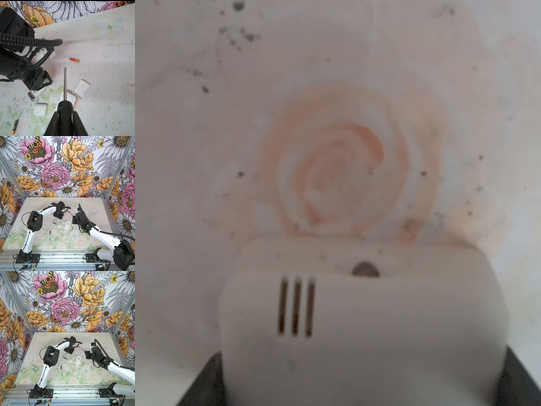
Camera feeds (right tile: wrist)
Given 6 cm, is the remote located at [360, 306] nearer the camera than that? no
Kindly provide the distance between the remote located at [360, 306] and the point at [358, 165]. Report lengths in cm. about 2.4 cm
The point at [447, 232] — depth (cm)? about 8.8 cm
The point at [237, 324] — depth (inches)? about 3.2 in
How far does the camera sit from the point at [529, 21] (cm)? about 6.9 cm
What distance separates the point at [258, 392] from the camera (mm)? about 84 mm
